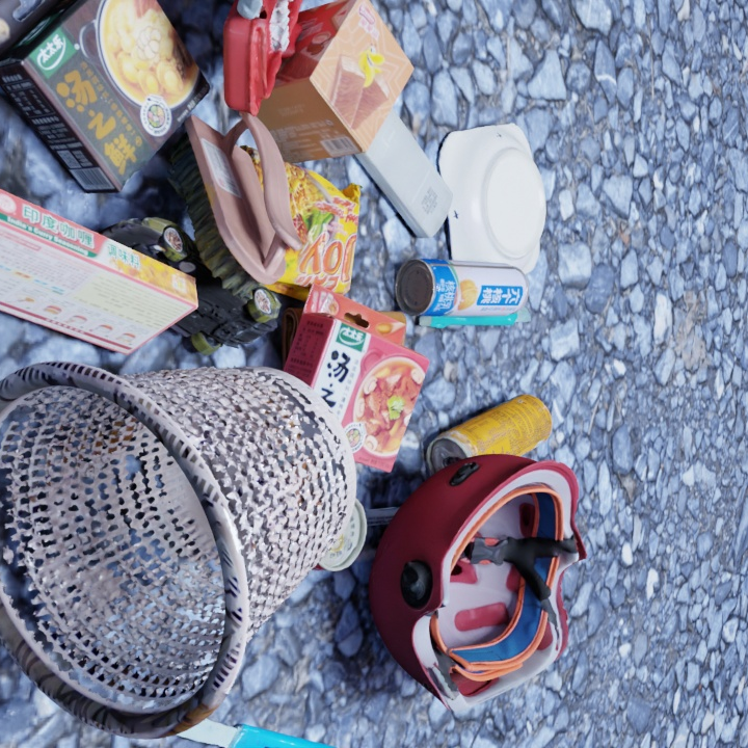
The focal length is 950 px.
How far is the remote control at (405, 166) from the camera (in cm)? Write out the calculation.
Edges: (376, 134), (443, 225)
Real span parallel to the image plane ~ 10.3 cm
Span in pixels = sqrt((443 - 376)**2 + (225 - 134)**2) = 113 px
Depth = focal length * real span / span in pixels = 950 * 10.3 / 113 = 86.6 cm
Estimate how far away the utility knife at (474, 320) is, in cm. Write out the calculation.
Edges: (418, 324), (530, 315)
Real span parallel to the image plane ~ 11.4 cm
Span in pixels = sqrt((530 - 418)**2 + (324 - 315)**2) = 112 px
Depth = focal length * real span / span in pixels = 950 * 11.4 / 112 = 96.7 cm
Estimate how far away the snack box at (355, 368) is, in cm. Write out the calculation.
Edges: (400, 313), (354, 457)
Real span parallel to the image plane ~ 12.4 cm
Span in pixels = sqrt((400 - 354)**2 + (457 - 313)**2) = 151 px
Depth = focal length * real span / span in pixels = 950 * 12.4 / 151 = 78.0 cm
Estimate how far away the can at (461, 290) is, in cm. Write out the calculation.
Edges: (394, 287), (527, 287)
Real span parallel to the image plane ~ 12.8 cm
Span in pixels = 527 - 394 = 133 px
Depth = focal length * real span / span in pixels = 950 * 12.8 / 133 = 91.4 cm
